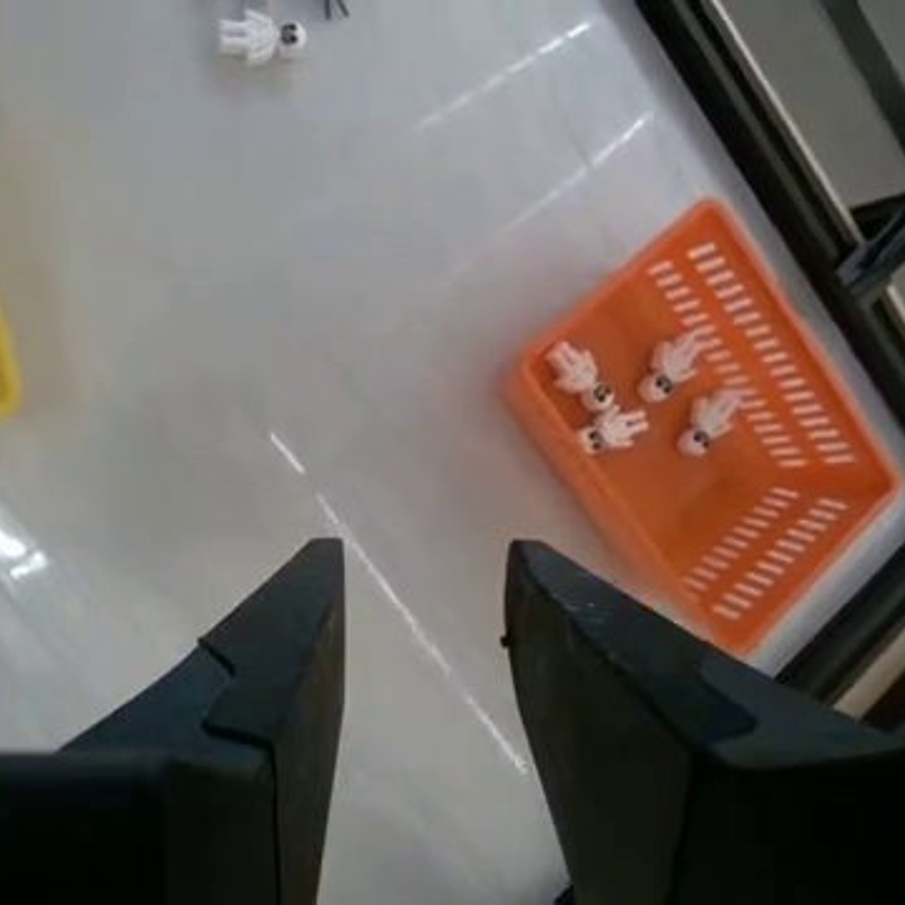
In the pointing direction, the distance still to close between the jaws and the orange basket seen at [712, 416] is 26 centimetres.
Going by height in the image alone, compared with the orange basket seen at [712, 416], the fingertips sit lower.
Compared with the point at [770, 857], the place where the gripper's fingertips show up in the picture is higher.
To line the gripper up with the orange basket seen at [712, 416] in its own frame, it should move 15 centimetres to the right and 6 centimetres down.
